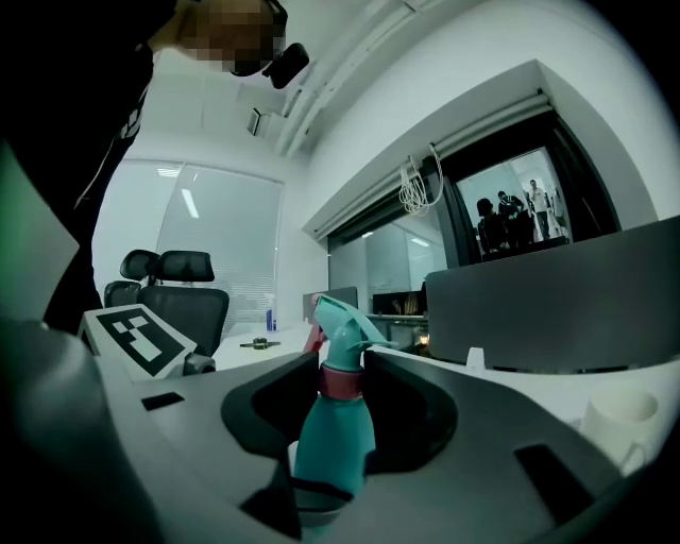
From the camera's point of view, which is nearer: the surface at (x=272, y=164) or the surface at (x=231, y=196)?
The surface at (x=231, y=196).
Find the depth of the surface at (x=215, y=224). [cm]
130 cm.
what is distance of the surface at (x=400, y=278) to the camera
[cm]
142 cm.
depth of the surface at (x=400, y=137)
[cm]
67 cm.
ok so the surface at (x=293, y=261) and the surface at (x=411, y=194), which one is further away from the camera in this shot
The surface at (x=293, y=261).
